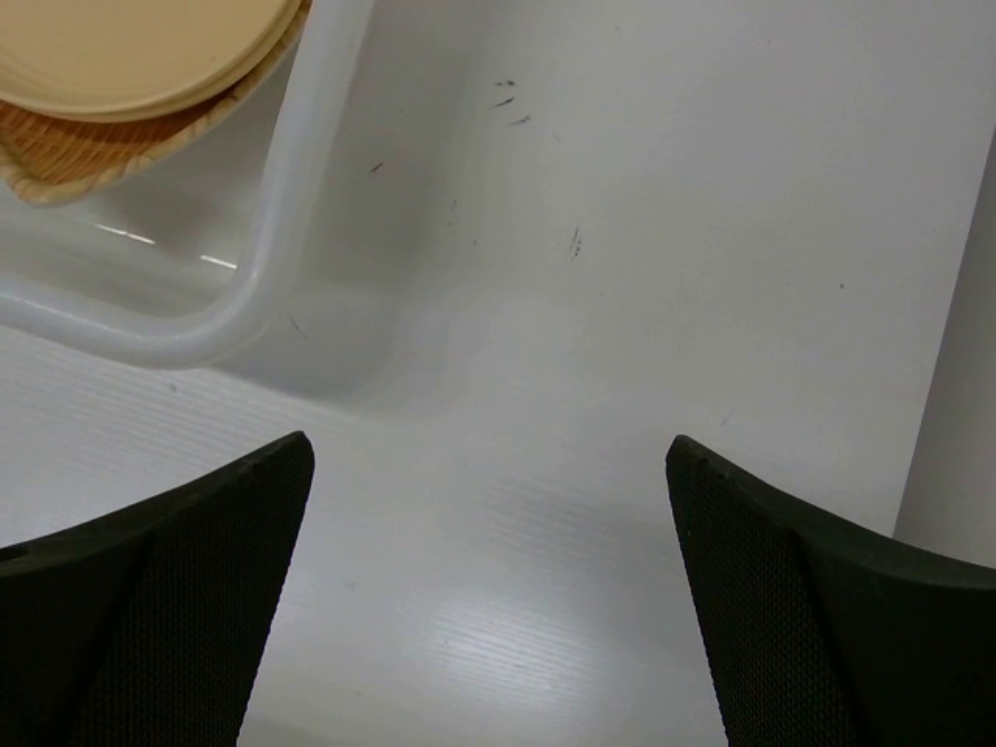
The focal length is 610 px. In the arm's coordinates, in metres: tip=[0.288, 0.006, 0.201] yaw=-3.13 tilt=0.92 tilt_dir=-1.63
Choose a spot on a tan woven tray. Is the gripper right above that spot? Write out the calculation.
Tan woven tray: at (53, 159)
Spot straight below the gripper: (469, 419)
Offset right in the picture ≈ -0.188 m
Offset up in the picture ≈ 0.116 m
Picture right, in the arm's axes = (cos(yaw), sin(yaw)) = (cos(-3.13), sin(-3.13)) = (-1.000, -0.012)
Picture up, in the arm's axes = (-sin(yaw), cos(yaw)) = (0.012, -1.000)
Move = offset right × picture right + offset up × picture up = -0.188 × (-1.000, -0.012) + 0.116 × (0.012, -1.000) = (0.189, -0.114) m
Target = tip + move = (0.288, 0.006) + (0.189, -0.114) = (0.477, -0.108) m
Distance to move = √(0.189² + (-0.114)²) = 0.221 m
Lined up (within 0.02 m)? 0.221 ≥ 0.02, so no
